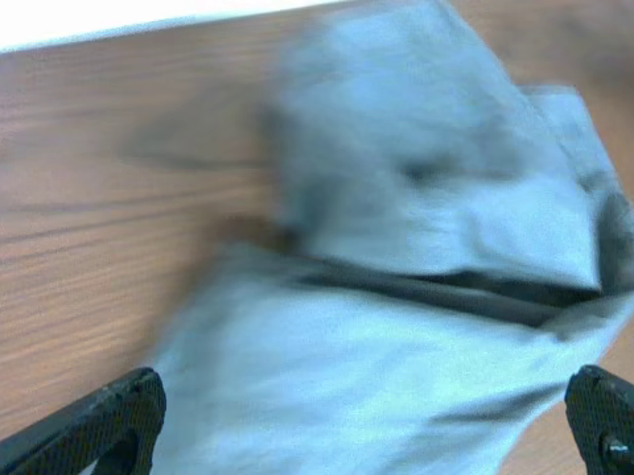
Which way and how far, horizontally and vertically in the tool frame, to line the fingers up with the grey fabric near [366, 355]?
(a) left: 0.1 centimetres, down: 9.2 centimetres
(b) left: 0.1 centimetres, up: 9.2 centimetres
a
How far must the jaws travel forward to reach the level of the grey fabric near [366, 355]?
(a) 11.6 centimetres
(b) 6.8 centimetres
a
